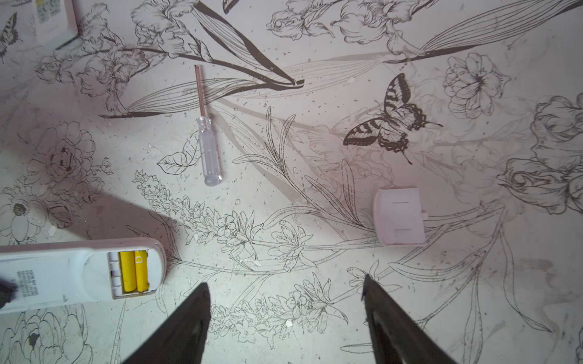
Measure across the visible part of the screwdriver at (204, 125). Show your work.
Real size ≈ 14.3 cm
Endpoints: (194, 65), (214, 185)
Size in the image = √((214 − 194)² + (185 − 65)²) = 122 px
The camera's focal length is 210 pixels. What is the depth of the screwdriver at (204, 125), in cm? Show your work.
Distance = focal length × real size / size in the image = 210 × 14.3 / 122 = 24.6 cm
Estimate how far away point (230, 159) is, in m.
0.23
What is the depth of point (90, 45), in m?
0.30
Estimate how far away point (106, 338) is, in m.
0.22
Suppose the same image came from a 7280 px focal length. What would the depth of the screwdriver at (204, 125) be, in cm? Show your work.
Distance = focal length × real size / size in the image = 7280 × 14.3 / 122 = 853.3 cm
